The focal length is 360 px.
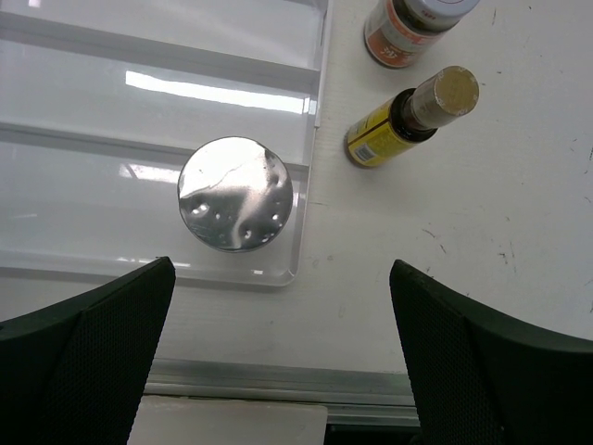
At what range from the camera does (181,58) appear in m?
0.313

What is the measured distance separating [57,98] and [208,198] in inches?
8.62

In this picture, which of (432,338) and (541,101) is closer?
(432,338)

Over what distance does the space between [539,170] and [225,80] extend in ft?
1.079

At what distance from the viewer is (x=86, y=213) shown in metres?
0.306

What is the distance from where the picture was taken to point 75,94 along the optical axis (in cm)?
30.0

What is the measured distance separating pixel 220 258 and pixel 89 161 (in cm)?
13.7

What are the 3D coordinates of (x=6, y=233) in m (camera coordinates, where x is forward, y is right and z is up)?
(0.296, -0.240, -0.004)

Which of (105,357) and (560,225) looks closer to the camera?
(105,357)

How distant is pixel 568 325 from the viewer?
0.384m

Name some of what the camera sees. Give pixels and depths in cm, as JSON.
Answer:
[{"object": "brown cap", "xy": [448, 95], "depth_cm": 19.7}, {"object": "red-marked jar", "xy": [408, 27], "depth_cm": 28.2}]

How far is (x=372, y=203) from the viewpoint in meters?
0.349

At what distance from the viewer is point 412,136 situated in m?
0.242

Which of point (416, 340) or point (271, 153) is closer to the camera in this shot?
point (416, 340)

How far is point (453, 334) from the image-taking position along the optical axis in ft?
0.297

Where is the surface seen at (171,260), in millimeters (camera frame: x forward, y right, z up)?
(317, -109, -28)

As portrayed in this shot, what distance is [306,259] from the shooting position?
13.39 inches

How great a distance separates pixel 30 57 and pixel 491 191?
43.5cm
